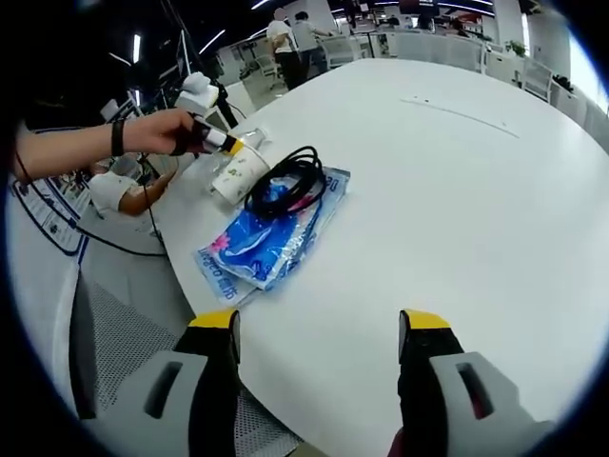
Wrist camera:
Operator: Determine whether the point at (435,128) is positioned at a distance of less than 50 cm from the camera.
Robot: yes
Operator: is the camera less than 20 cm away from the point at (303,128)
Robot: no
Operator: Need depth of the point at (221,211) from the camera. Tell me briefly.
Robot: Maybe 30.9 cm.
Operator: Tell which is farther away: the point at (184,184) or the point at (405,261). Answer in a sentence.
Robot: It would be the point at (184,184).
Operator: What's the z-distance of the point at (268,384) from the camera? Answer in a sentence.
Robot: I'd estimate 14.0 cm.
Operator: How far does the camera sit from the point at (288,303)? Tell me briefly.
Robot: Maybe 18.8 cm.
